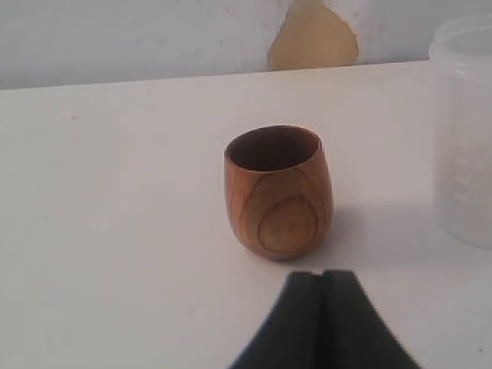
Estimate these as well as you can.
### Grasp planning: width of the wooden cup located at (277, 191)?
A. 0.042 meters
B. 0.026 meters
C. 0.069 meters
C.

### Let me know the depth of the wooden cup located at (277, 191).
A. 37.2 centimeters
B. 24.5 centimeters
A.

